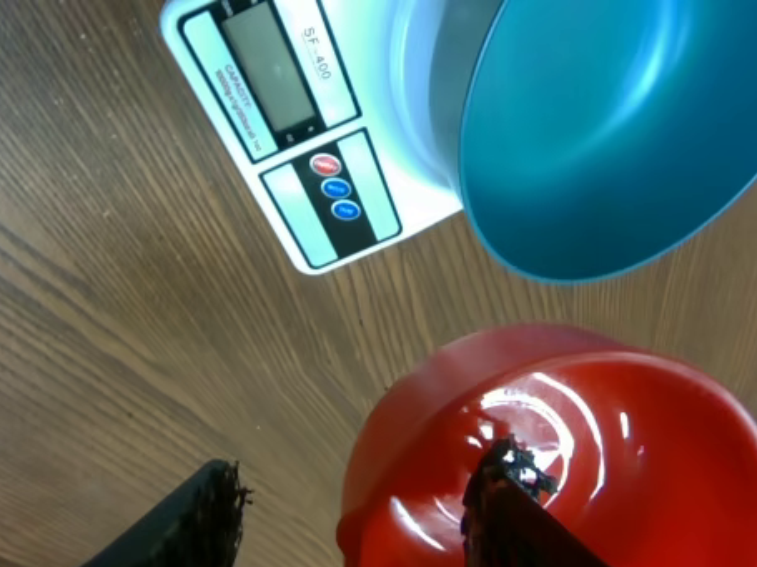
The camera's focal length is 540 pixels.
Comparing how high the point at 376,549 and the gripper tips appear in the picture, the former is lower.
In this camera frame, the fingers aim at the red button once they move up.
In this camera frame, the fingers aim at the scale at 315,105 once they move up.
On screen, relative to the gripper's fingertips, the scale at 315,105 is higher.
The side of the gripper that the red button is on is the left.
